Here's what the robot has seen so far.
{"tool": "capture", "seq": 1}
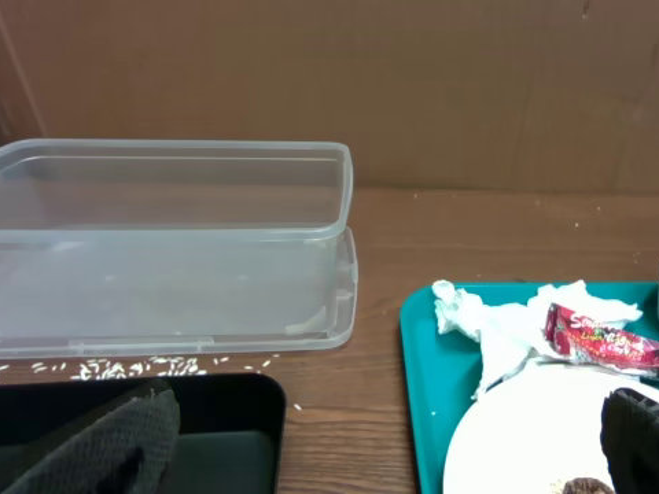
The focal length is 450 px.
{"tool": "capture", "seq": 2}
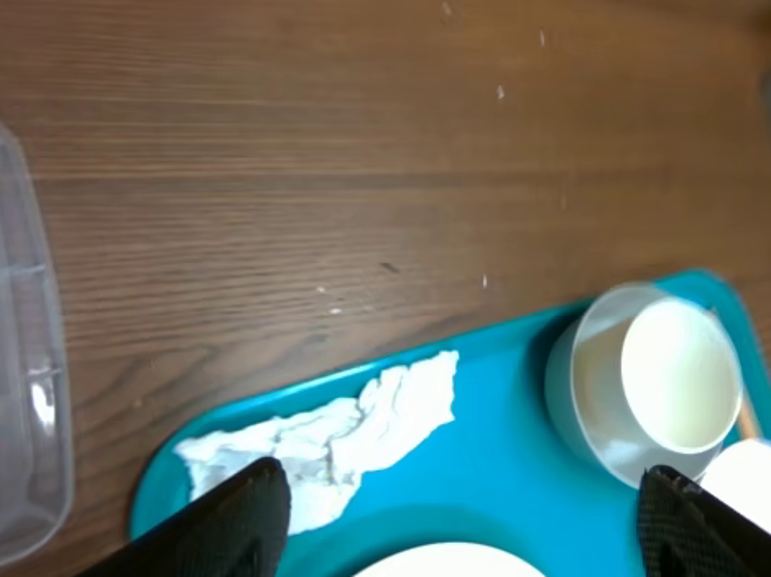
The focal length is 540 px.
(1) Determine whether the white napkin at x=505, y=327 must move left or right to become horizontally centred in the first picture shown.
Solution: left
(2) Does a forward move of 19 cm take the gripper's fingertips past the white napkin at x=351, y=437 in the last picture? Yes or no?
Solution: yes
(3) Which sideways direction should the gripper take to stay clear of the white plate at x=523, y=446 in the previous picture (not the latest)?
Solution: left
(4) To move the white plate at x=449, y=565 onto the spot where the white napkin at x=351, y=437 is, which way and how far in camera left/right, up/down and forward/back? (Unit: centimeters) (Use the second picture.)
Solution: 5 cm to the left / 7 cm up / 0 cm back
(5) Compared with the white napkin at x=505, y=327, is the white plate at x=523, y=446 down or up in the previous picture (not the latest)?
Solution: down
